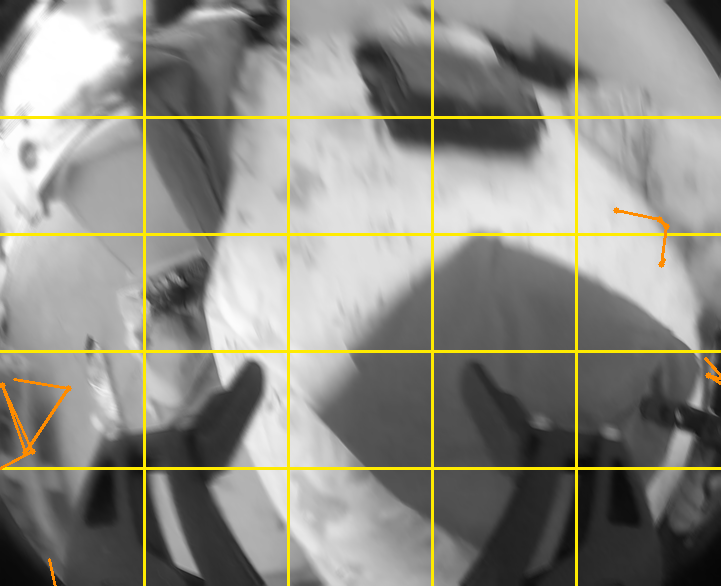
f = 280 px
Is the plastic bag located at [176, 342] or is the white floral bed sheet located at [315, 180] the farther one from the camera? When the plastic bag located at [176, 342] and the white floral bed sheet located at [315, 180] are compared by camera distance, the farther is the plastic bag.
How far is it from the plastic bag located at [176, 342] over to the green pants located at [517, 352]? The distance of the plastic bag located at [176, 342] from the green pants located at [517, 352] is about 67.9 cm.
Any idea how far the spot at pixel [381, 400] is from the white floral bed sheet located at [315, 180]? Straight-line distance, the spot at pixel [381, 400] to the white floral bed sheet located at [315, 180]: 25.6 cm.
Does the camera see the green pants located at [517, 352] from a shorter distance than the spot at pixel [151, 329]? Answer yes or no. Yes.
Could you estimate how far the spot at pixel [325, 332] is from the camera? Looking through the camera, the spot at pixel [325, 332] is about 23.5 cm away.
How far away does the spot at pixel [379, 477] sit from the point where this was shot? Seen from the camera, the spot at pixel [379, 477] lies at a depth of 17.5 cm.
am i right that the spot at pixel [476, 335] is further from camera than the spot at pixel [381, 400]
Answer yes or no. Yes.
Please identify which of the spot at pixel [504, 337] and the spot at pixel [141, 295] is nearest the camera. When the spot at pixel [504, 337] and the spot at pixel [141, 295] are compared by distance to the camera, the closer is the spot at pixel [504, 337].
